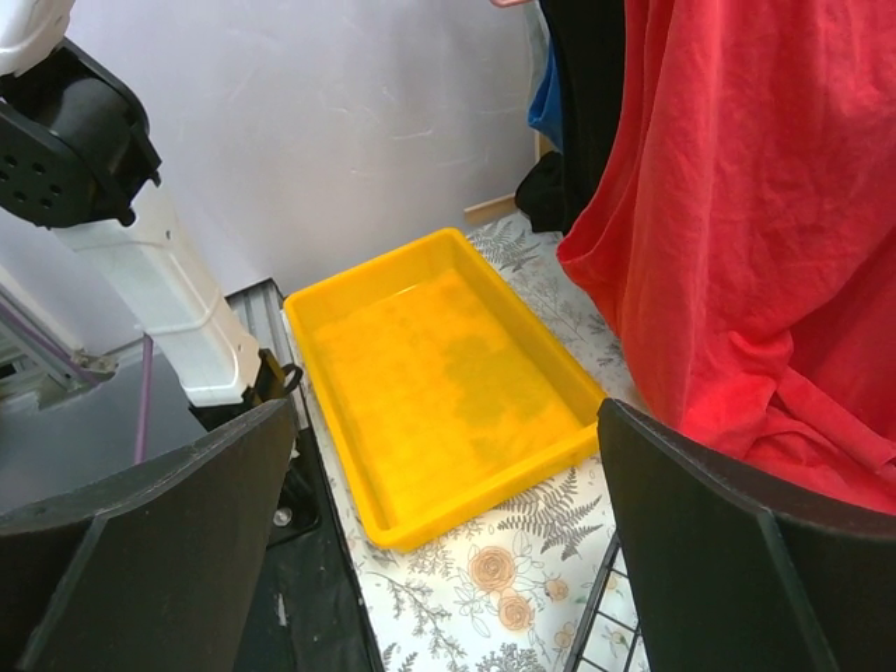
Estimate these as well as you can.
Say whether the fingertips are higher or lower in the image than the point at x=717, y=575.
Higher.
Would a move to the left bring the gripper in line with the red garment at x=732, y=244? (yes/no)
no
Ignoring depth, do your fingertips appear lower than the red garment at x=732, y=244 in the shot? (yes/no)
Yes.
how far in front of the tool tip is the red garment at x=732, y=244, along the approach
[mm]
Roughly 238 millimeters.
